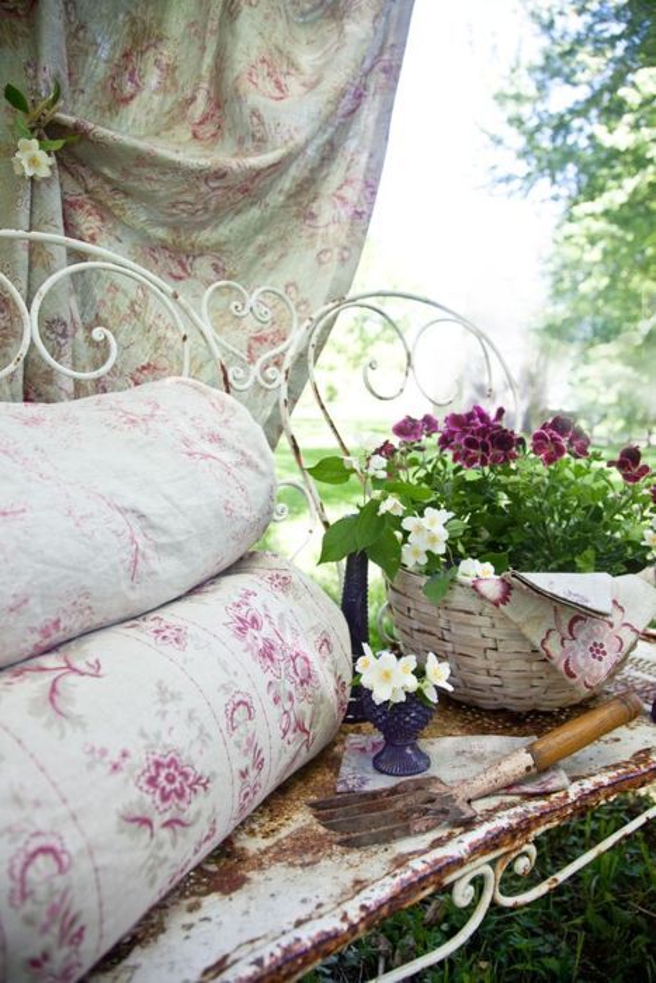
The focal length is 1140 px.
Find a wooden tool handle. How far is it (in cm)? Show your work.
Pixel: (585, 729)
Edge pixels: (533, 759), (639, 698)
Size in the image = √((639 − 533)² + (759 − 698)²) = 122 px
Actual size ≈ 10.3 cm
Depth = focal length × actual size / size in the image = 1140 × 10.3 / 122 = 96.2 cm
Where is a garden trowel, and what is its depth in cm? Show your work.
Pixel: (457, 799)
Edge pixels: (328, 827), (639, 712)
Size in the image = √((639 − 328)² + (827 − 712)²) = 332 px
Actual size ≈ 26.5 cm
Depth = focal length × actual size / size in the image = 1140 × 26.5 / 332 = 91.0 cm
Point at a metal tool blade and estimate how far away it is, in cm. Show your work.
Pixel: (402, 829)
Edge pixels: (337, 843), (474, 812)
Size in the image = √((474 − 337)² + (843 − 812)²) = 140 px
Actual size ≈ 10.7 cm
Depth = focal length × actual size / size in the image = 1140 × 10.7 / 140 = 87.1 cm
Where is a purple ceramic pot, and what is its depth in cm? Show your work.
Pixel: (399, 733)
Edge pixels: (370, 690), (409, 774)
Size in the image = √((409 − 370)² + (774 − 690)²) = 93 px
Actual size ≈ 7.9 cm
Depth = focal length × actual size / size in the image = 1140 × 7.9 / 93 = 96.8 cm
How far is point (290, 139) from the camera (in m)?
1.372
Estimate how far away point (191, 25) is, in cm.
135.7
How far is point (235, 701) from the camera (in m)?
0.830
